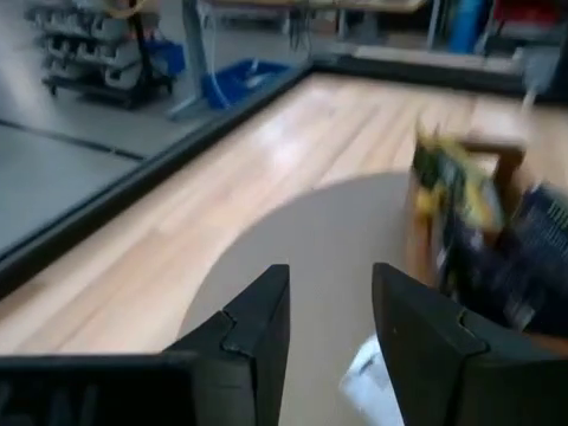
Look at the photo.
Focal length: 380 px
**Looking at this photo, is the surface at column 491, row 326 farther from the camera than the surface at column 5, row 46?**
Nope

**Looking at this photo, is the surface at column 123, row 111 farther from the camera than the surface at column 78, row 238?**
Yep

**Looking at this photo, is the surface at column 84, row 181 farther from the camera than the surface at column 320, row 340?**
Yep

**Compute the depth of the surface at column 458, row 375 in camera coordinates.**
5.9 centimeters or so.

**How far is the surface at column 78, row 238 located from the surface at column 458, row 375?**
roughly 29.7 centimeters

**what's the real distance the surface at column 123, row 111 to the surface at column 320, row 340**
288.7 centimeters or so.

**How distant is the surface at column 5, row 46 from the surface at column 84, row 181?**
~282.8 centimeters

